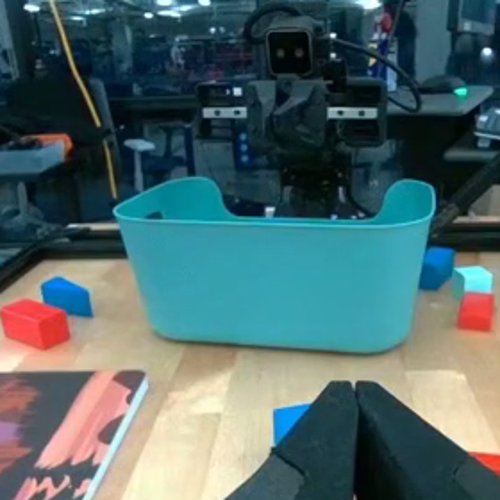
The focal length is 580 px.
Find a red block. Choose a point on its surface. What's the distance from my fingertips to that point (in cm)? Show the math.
Where the fingertips would meet: at (353, 407), depth ≈ 11.0 cm
Red block: at (34, 322), depth ≈ 53.1 cm
Forward = object depth - fingertip depth = 53.1 - 11.0 = 42.1 cm
Right of the fingertips ≈ -25.5 cm
Down from the fingertips ≈ -0.5 cm
Straight-line distance = √(forward² + right² + down²) = √(42.1² + (-25.5)² + (-0.5)²) = 49.2 cm
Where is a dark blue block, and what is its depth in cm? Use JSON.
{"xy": [440, 256], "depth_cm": 65.8}
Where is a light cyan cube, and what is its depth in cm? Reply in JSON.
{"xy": [470, 275], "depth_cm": 61.6}
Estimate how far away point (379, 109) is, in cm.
55.1
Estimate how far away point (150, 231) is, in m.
0.477
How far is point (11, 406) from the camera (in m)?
0.432
